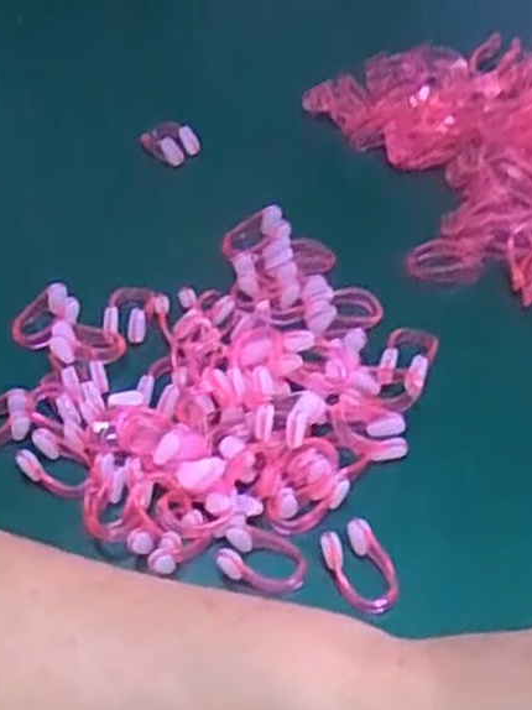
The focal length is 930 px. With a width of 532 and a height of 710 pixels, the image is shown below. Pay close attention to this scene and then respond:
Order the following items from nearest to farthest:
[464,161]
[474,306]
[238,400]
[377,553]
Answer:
[377,553], [238,400], [474,306], [464,161]

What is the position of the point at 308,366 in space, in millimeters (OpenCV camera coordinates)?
(18, 6, 420)

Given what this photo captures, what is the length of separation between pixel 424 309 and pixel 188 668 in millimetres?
245

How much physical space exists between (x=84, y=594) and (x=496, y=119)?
0.387 metres

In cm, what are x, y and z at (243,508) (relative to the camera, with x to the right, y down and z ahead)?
(-0.9, 6.2, 37.1)

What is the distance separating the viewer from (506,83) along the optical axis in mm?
585

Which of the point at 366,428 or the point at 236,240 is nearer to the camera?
the point at 366,428

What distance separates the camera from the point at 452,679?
0.277m

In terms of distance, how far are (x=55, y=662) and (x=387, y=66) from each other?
0.453 metres

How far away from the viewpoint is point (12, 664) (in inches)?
10.76

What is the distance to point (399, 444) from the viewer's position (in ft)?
1.314

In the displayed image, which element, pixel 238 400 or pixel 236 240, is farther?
pixel 236 240

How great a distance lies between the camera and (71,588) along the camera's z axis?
11.61 inches

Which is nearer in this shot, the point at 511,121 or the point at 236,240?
the point at 236,240

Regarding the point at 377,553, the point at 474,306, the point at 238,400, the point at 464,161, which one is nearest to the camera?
the point at 377,553

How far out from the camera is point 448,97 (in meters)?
0.580

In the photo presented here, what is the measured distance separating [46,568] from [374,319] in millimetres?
216

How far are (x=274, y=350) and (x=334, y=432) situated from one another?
47 millimetres

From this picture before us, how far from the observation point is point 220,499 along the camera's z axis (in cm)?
36.8

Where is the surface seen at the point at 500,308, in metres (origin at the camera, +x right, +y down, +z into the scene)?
(0.111, -0.021, 0.466)

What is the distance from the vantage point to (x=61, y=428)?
40.3 centimetres

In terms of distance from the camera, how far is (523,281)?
0.472 m

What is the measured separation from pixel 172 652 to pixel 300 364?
0.556 feet
